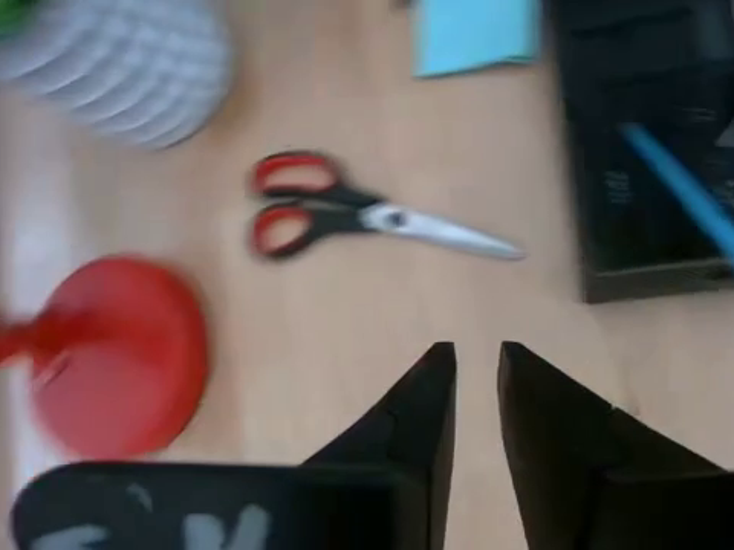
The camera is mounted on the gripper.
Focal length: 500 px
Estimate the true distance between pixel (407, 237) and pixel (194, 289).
162 millimeters

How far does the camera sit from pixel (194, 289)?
368 millimeters

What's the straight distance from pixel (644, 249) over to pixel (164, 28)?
320 millimeters

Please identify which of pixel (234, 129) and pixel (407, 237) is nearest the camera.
pixel (407, 237)

